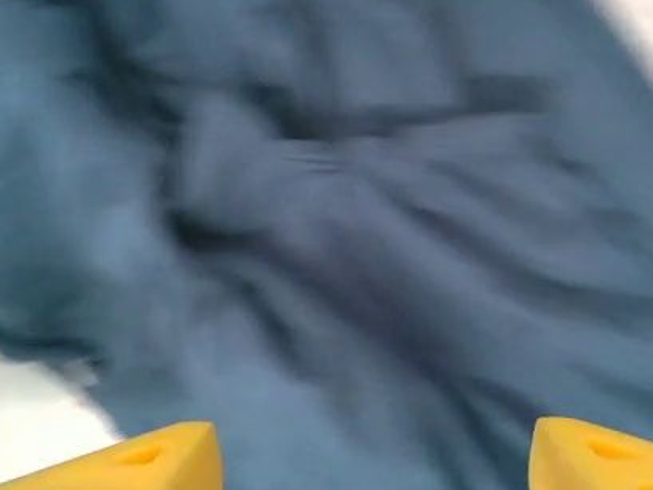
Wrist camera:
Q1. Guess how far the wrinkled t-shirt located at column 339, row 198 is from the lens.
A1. 239 mm

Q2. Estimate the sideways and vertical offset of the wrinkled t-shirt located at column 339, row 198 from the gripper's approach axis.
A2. 11 mm to the left, then 27 mm down

